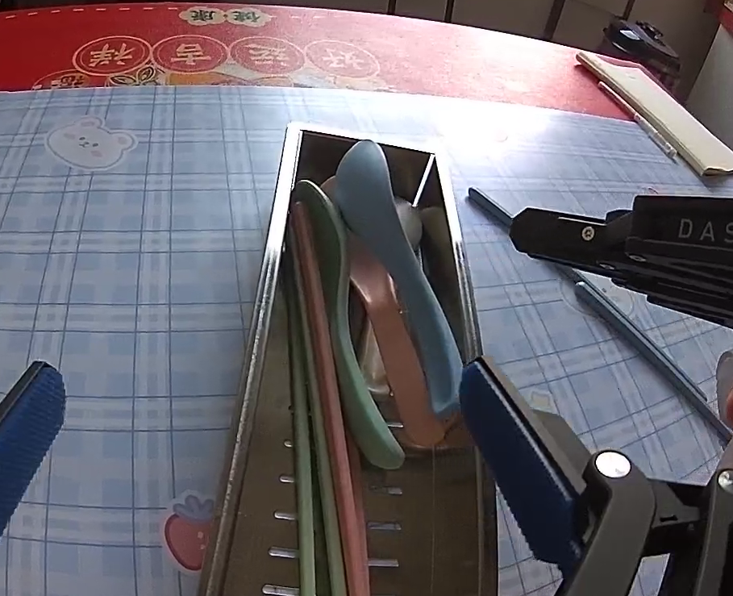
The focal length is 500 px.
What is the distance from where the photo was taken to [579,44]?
4.839ft

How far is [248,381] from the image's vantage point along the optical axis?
17.1 centimetres

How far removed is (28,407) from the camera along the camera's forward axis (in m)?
0.082

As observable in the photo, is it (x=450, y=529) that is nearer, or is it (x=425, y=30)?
(x=450, y=529)

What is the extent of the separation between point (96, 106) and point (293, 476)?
29.7 cm

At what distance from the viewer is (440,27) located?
562 millimetres

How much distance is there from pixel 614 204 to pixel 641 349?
0.506ft

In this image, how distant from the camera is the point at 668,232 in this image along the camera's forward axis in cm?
12.6

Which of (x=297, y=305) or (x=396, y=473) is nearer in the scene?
(x=396, y=473)

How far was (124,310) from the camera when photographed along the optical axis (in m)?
0.218

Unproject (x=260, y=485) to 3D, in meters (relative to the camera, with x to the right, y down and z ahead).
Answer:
(-0.039, 0.077, 0.187)

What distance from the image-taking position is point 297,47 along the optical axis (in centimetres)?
43.3

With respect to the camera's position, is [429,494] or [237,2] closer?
[429,494]

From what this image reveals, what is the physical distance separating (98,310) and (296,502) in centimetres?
12.8

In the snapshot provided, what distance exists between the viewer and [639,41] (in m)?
1.136

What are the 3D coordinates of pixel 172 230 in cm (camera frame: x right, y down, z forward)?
(-10.6, -3.6, 25.6)

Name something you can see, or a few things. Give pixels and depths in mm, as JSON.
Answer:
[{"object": "pink spoon", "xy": [397, 330], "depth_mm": 221}, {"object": "blue spoon", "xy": [389, 251], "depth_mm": 225}, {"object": "green spoon", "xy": [338, 299], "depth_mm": 221}, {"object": "cream paper sleeve", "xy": [656, 112], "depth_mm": 544}, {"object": "blue plaid mat", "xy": [68, 264], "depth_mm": 223}]

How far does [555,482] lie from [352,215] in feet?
0.569
